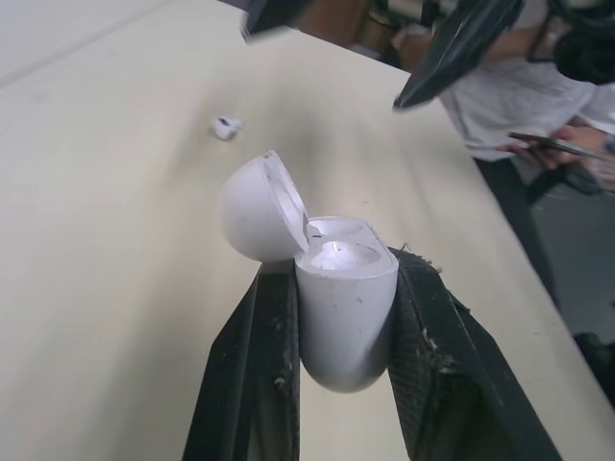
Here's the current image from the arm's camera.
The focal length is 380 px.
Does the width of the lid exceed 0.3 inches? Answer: Yep.
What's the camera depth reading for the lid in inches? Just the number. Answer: 3.0
